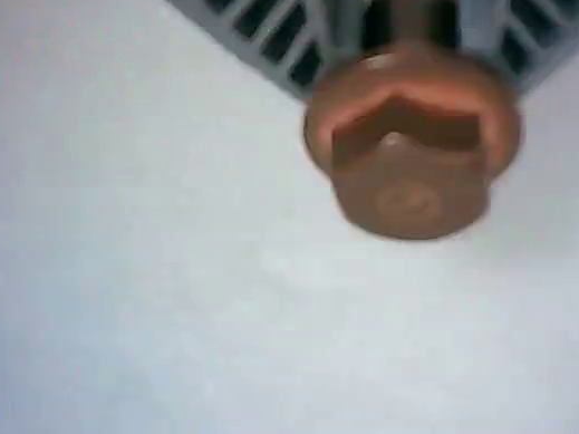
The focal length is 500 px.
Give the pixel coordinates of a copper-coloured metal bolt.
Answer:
(411,151)

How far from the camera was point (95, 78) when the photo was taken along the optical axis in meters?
0.147

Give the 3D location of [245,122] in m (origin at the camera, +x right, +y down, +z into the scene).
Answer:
(-0.013, -0.029, 0.152)

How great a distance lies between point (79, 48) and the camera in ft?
0.471

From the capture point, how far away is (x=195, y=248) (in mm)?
171

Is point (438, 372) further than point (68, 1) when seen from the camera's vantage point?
Yes

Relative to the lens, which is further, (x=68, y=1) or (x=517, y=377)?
(x=517, y=377)

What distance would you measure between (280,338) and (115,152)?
8.9 cm

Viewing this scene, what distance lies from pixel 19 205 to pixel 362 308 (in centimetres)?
12.1

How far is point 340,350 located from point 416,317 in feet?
0.101

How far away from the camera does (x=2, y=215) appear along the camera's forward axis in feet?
0.539

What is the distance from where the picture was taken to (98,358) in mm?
190

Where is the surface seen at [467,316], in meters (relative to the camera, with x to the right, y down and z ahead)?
(0.064, 0.036, 0.183)

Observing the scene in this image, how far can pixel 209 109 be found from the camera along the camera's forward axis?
151 mm

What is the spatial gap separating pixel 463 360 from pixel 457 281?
0.116 feet

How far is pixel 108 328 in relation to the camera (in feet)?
0.604

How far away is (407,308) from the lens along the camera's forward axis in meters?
0.182
